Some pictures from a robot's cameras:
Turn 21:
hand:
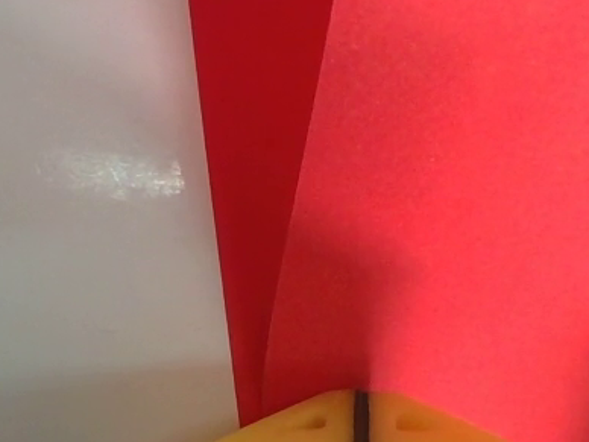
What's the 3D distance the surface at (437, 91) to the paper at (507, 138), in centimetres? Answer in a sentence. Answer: In the real scene, the surface at (437, 91) and the paper at (507, 138) are separated by 1.8 centimeters, point to point.
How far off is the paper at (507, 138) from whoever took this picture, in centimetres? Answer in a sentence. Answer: The z-distance from the camera to the paper at (507, 138) is 9.6 centimeters.
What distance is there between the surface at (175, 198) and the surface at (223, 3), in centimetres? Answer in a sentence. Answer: The surface at (175, 198) and the surface at (223, 3) sit about 2.5 centimeters from each other.
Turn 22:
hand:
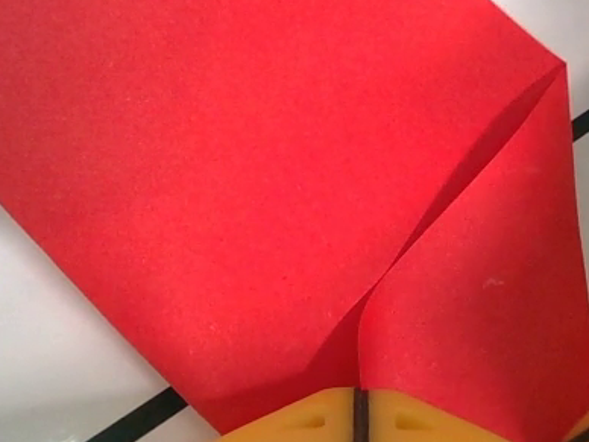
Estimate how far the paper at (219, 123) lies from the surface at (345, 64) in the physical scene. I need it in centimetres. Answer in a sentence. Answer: A straight line from the surface at (345, 64) to the paper at (219, 123) would be 2.7 centimeters long.
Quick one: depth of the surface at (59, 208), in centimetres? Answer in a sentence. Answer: The distance from the camera to the surface at (59, 208) is 9.6 centimeters.
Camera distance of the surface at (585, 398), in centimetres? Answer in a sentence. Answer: The camera sees the surface at (585, 398) at a depth of 10.5 centimeters.
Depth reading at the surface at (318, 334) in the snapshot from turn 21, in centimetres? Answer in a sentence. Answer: Along the camera's viewing axis, the surface at (318, 334) in the snapshot from turn 21 is 8.7 centimeters out.
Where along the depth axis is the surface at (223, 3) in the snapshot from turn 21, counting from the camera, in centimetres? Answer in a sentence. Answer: The estimated depth of the surface at (223, 3) in the snapshot from turn 21 from the camera is 7.5 centimeters.
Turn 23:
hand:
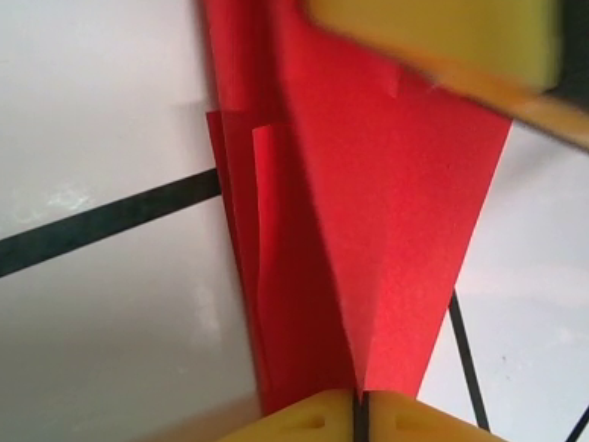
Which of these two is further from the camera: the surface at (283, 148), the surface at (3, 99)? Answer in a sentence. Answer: Of the surface at (283, 148) and the surface at (3, 99), the more remote from the camera is the surface at (283, 148).
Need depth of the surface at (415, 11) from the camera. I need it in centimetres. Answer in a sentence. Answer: The photo places the surface at (415, 11) at a depth of 6.9 centimeters.
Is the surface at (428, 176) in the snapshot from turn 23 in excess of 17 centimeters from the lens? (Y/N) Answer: N.
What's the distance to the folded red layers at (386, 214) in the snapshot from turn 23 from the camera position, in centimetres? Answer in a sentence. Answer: From where the picture was taken, the folded red layers at (386, 214) in the snapshot from turn 23 is about 10.8 centimeters away.
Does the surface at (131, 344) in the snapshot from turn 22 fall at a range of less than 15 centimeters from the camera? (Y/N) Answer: Y.
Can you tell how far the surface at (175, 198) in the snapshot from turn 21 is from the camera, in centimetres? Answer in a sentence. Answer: The distance from the camera to the surface at (175, 198) in the snapshot from turn 21 is 7.7 centimeters.
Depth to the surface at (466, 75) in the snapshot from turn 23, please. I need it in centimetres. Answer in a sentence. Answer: The distance from the camera to the surface at (466, 75) in the snapshot from turn 23 is 6.9 centimeters.
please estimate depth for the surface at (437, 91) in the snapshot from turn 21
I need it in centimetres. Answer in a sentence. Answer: From where the picture was taken, the surface at (437, 91) in the snapshot from turn 21 is about 8.7 centimeters away.
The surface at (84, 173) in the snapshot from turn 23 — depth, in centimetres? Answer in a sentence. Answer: The distance from the camera to the surface at (84, 173) in the snapshot from turn 23 is 7.6 centimeters.
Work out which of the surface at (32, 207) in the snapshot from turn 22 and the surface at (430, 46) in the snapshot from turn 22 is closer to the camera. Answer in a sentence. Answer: Of the surface at (430, 46) in the snapshot from turn 22 and the surface at (32, 207) in the snapshot from turn 22, the one nearer the lens is the surface at (32, 207) in the snapshot from turn 22.
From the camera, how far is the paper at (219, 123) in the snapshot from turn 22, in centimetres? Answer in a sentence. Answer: The paper at (219, 123) in the snapshot from turn 22 lies at roughly 10.4 centimeters from the camera.
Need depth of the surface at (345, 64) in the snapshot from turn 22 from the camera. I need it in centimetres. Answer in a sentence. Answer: The depth at the surface at (345, 64) in the snapshot from turn 22 is 11.2 centimeters.
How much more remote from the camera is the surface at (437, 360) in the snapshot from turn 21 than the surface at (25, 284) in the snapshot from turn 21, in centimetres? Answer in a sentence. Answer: The depth offset of the surface at (437, 360) in the snapshot from turn 21 relative to the surface at (25, 284) in the snapshot from turn 21 is 3.0 centimeters.
